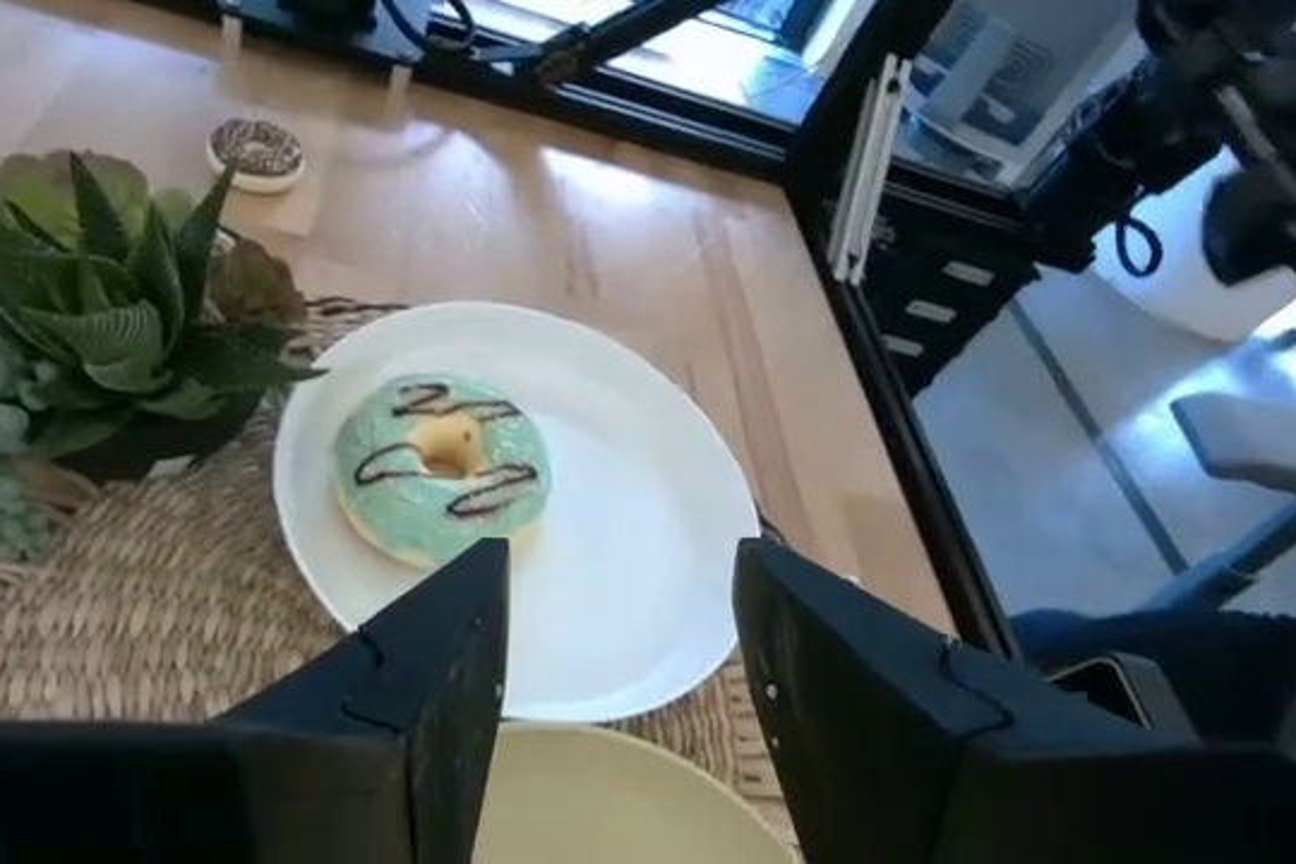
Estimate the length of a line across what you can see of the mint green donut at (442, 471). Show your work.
True size: about 8.2 cm
Edges: (339, 501), (535, 428)
Apparent size = sqrt((535 - 339)^2 + (501 - 428)^2) = 209 px
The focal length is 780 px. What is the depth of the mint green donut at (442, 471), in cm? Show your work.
Distance from the camera = focal length * true size / apparent size = 780 * 8.2 / 209 = 30.6 cm
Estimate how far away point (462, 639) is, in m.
0.07
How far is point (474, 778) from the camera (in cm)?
8.6
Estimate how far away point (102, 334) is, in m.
0.19
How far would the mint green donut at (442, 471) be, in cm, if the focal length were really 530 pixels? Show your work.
Distance from the camera = focal length * true size / apparent size = 530 * 8.2 / 209 = 20.8 cm
